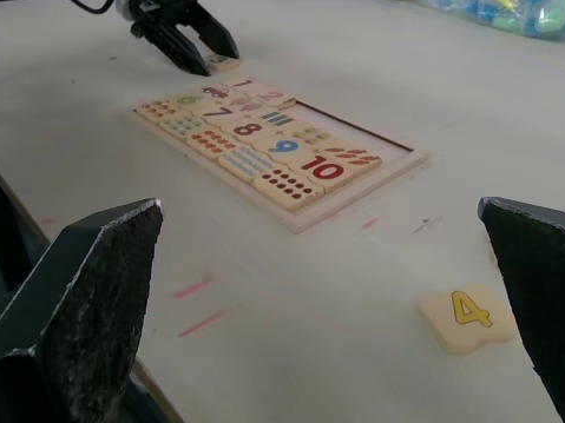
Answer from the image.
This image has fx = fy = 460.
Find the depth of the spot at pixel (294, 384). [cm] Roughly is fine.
17cm

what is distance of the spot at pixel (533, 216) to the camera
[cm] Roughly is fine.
8cm

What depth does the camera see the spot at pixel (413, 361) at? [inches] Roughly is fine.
7in

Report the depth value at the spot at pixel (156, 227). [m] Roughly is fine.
0.10m

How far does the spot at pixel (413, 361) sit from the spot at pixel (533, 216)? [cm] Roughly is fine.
11cm

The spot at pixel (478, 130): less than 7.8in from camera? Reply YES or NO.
NO

